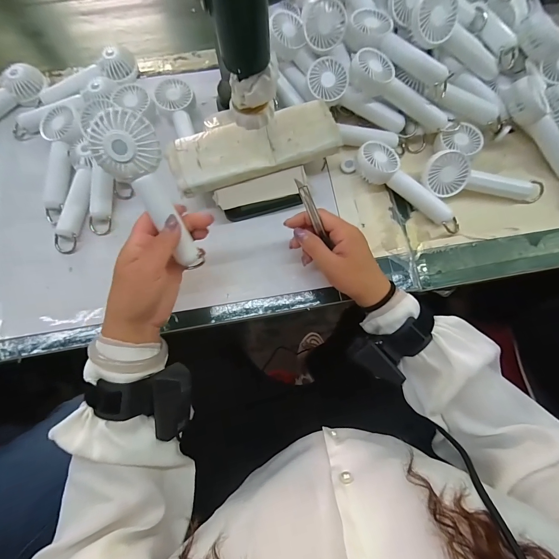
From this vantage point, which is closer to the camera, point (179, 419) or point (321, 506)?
point (321, 506)

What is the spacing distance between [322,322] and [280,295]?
73.6 cm

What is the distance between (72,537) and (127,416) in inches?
4.17

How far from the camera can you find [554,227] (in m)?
0.399

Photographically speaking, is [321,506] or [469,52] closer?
[321,506]

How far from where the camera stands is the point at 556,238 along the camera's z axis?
0.399 meters

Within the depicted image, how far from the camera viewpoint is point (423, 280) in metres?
0.384

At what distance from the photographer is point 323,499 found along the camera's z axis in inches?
9.39

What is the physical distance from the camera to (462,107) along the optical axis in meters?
0.420

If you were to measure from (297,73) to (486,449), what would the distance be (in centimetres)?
52.3

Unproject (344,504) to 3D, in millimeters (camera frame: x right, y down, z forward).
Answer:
(49, 170, 227)

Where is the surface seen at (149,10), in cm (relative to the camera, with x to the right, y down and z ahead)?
(-23.5, -48.5, 53.9)

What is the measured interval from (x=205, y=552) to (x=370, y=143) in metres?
0.446

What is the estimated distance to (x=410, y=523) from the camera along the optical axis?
0.211m

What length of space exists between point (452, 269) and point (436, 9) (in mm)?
316

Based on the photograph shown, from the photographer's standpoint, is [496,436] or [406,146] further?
[406,146]

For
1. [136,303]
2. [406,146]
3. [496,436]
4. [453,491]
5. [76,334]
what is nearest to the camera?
[453,491]

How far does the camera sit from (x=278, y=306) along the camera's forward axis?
1.242ft

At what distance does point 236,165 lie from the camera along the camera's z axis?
373 millimetres

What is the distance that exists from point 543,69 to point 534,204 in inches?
8.10

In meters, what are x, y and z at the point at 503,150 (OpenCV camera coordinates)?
(0.320, -0.185, 0.426)

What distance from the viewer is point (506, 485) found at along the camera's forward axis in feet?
0.909

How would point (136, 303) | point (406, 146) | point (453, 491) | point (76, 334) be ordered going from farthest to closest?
1. point (406, 146)
2. point (76, 334)
3. point (136, 303)
4. point (453, 491)
